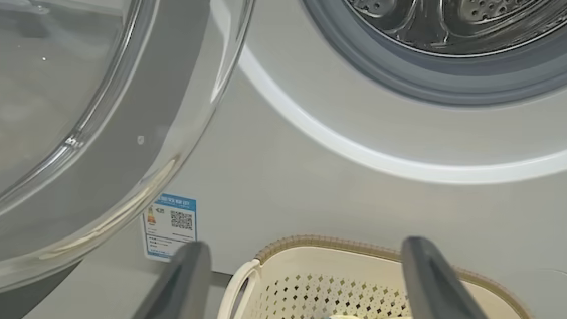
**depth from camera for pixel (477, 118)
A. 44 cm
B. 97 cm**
A

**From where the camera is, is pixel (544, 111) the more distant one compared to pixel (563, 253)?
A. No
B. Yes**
A

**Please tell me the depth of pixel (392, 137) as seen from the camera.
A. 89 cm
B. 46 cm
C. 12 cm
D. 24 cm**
B

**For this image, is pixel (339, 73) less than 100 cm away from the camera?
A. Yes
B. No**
A

